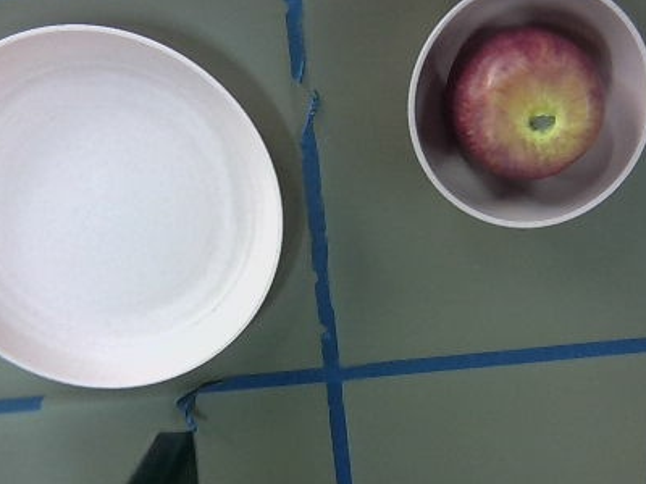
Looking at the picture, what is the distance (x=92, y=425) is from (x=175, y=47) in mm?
232

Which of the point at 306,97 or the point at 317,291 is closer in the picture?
the point at 306,97

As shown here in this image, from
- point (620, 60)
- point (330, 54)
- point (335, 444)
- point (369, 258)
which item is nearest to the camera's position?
point (620, 60)

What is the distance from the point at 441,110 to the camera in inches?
15.27

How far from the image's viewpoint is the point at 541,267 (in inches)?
17.23

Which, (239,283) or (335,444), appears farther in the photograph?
(335,444)

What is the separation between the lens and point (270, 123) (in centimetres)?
42.0

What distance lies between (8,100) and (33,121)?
16 millimetres

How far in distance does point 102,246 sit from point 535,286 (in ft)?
0.823

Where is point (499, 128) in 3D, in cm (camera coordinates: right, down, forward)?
(8.3, -5.4, 35.3)

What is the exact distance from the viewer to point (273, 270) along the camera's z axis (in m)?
0.411

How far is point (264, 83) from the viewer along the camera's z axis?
1.361ft

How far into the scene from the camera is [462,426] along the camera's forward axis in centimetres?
46.3

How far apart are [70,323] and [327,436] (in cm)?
16.7

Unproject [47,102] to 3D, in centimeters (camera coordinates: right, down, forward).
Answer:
(-14.6, -7.4, 41.3)

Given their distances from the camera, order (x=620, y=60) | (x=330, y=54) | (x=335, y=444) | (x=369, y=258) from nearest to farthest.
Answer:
(x=620, y=60) → (x=330, y=54) → (x=369, y=258) → (x=335, y=444)

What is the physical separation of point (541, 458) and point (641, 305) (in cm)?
11.6

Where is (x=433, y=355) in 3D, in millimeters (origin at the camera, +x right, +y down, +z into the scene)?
(67, 69, 452)

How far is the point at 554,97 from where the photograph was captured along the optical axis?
0.348 m

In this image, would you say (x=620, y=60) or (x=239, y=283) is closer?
(x=620, y=60)

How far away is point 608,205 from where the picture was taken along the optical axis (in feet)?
1.404

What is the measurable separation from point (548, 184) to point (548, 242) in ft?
0.149

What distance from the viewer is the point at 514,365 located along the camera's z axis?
0.452 metres
